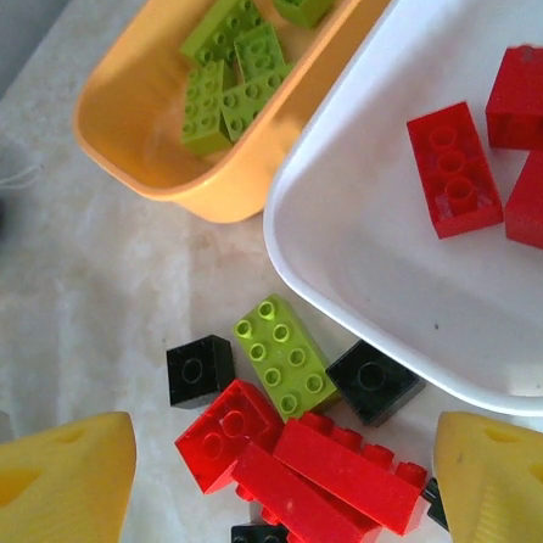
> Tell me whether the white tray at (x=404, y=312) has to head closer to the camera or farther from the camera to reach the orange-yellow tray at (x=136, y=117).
farther
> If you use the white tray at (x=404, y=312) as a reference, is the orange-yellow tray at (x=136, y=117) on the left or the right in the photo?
left
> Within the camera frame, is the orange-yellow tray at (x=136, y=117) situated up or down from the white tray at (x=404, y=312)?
up
